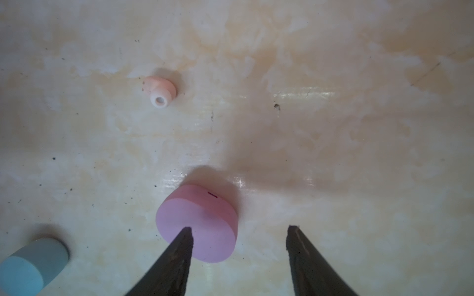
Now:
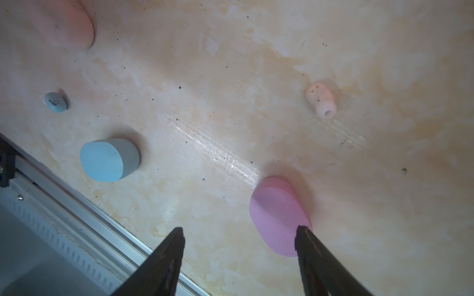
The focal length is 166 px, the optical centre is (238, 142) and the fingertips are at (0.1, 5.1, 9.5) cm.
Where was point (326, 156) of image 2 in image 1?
[208, 138]
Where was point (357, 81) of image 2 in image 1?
[184, 54]
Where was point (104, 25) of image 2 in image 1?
out of view
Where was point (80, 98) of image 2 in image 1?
out of view
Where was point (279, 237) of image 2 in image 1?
[216, 244]
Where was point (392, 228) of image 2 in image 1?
[307, 167]
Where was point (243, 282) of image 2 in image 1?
out of view
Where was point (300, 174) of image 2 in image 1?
[200, 168]
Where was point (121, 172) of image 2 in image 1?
[40, 276]
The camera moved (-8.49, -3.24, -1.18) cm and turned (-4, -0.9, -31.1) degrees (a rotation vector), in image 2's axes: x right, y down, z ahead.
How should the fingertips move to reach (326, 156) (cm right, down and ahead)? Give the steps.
In image 1: (208, 138)
Lens distortion: small
With the camera's turn undone = (208, 138) rotated by (4, 0.9, 31.1) degrees = (220, 113)
Shift in x = 220 - 326 = -106 px
Pixels from centre = 220 - 238 = -18 px
Depth = (focal length * move right - pixels from centre * move ahead) / shift = (166 * (-8.49) - (-18) * (-1.18)) / (-106) = (-1409.34 - 21.24) / (-106) = -1430.58 / (-106) = 13.5 cm
Right of the camera = (x - centre x) * depth / focal length = (326 - 238) * 13.5 / 166 = 7.2 cm
Down from the camera = (y - centre y) * depth / focal length = (156 - 142) * 13.5 / 166 = 1.1 cm
From the fingertips = (right, down, depth) - fingertips = (7.2, 1.1, 13.5) - (0.1, 5.1, 9.5) = (7.1, -4.0, 4.0) cm
Between the fingers? no
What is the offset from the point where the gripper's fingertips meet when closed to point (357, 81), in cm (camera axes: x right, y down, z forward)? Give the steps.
In image 1: (184, 54)
Lens distortion: small
With the camera's turn undone = (184, 54) rotated by (4, 0.9, 31.1) degrees = (243, 24)
Shift in x = 243 - 357 = -114 px
Pixels from centre = 243 - 238 = 5 px
Depth = (focal length * move right - pixels from centre * move ahead) / shift = (166 * (-8.49) - 5 * (-1.18)) / (-114) = (-1409.34 - (-5.9)) / (-114) = -1403.44 / (-114) = 12.3 cm
Right of the camera ≈ 8.9 cm
Down from the camera ≈ -4.2 cm
From the fingertips = (right, down, depth) - fingertips = (8.9, -4.2, 12.3) - (0.1, 5.1, 9.5) = (8.8, -9.3, 2.8) cm
Between the fingers? no
